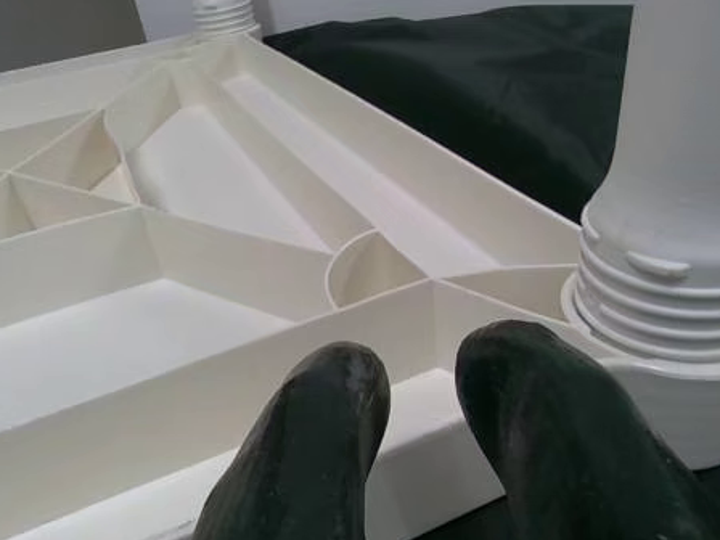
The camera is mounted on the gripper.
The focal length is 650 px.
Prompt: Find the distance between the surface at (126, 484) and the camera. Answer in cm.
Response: Somewhere near 15.5 centimetres.

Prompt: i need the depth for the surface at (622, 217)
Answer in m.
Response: Around 0.134 metres.

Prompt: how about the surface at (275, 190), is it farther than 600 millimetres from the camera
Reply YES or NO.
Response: NO

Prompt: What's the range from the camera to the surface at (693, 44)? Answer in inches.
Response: Maybe 4.4 inches.

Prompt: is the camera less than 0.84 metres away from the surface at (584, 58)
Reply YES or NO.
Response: YES

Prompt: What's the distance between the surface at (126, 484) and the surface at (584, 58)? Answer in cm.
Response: Straight line: 37.0 centimetres.

